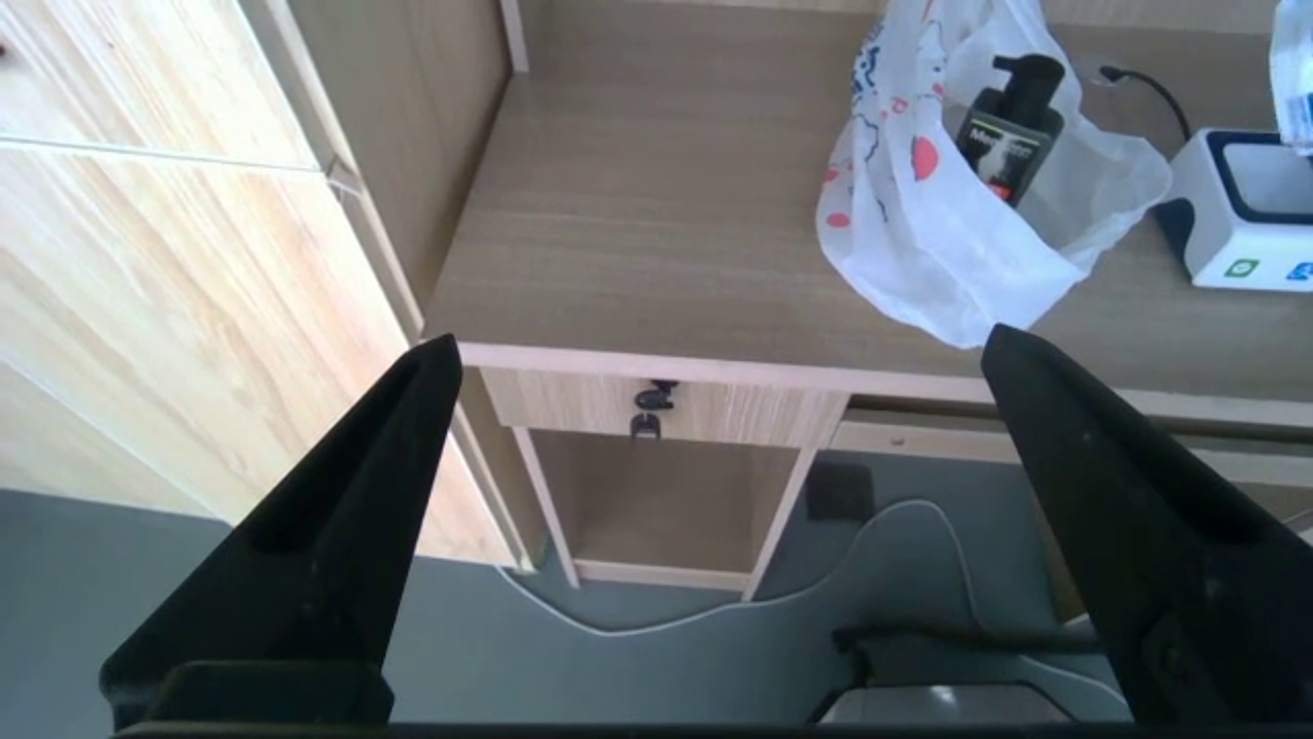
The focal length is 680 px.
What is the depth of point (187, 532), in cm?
119.3
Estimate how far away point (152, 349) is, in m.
0.63
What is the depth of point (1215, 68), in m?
0.68
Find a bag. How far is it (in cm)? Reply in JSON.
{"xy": [965, 175], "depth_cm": 41.2}
